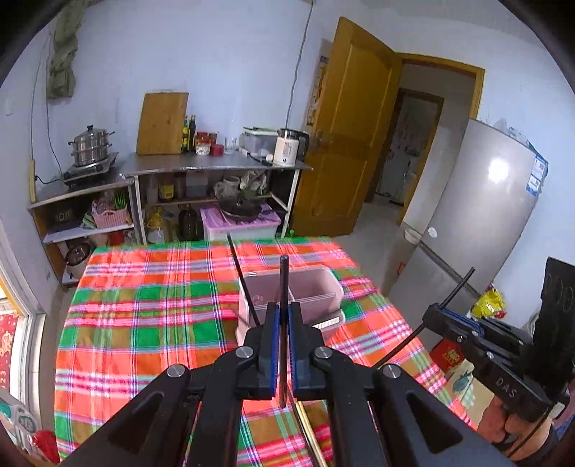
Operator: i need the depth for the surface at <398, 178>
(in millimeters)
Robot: 3538 millimeters
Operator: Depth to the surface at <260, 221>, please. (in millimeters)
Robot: 1514 millimeters
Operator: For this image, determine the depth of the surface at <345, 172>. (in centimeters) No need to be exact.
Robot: 176 centimeters
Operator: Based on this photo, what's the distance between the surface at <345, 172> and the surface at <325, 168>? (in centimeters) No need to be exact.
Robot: 24 centimeters
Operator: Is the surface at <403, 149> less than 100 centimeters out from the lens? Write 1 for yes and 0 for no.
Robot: 0
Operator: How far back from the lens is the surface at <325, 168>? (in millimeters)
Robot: 1629 millimeters
